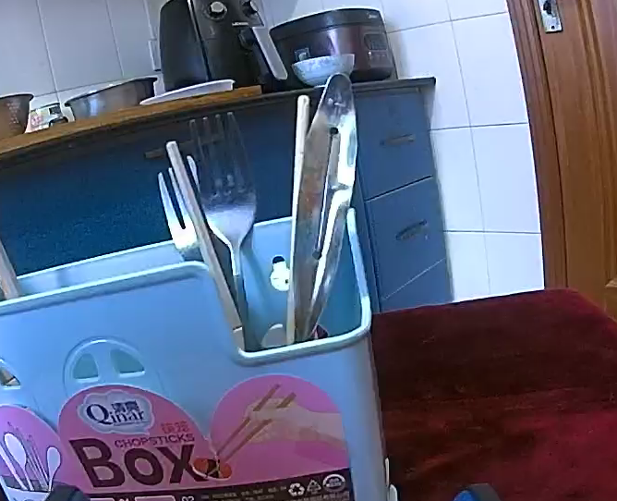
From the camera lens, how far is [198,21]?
3.900ft

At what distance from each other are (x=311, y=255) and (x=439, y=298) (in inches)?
56.99

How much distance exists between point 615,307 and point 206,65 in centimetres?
119.9

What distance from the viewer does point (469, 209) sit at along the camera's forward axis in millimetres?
1596

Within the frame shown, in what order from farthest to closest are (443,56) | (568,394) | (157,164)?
(443,56)
(157,164)
(568,394)

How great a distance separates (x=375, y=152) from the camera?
135.3 cm

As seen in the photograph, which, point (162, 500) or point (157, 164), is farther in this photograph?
point (157, 164)

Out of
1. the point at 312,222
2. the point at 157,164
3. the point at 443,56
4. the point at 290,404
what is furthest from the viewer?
the point at 443,56

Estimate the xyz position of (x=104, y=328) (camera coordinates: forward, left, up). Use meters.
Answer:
(0.198, 0.075, -0.027)

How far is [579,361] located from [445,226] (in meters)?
1.33

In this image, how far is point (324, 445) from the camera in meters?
0.21

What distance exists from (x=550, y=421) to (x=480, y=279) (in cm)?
138.9

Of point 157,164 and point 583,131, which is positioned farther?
point 583,131

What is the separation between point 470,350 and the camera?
1.331 feet

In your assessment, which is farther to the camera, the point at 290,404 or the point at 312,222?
the point at 312,222

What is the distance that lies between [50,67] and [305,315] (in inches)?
49.50

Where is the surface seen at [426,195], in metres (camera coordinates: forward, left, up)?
(1.559, -0.327, 0.158)

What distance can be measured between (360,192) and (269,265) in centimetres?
106.3

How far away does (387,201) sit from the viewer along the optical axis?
54.84 inches

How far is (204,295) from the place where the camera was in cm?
19.2

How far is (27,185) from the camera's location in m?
0.69

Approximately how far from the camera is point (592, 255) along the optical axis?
1.40 metres

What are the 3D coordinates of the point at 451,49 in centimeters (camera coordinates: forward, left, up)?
(148.1, -39.7, 56.7)
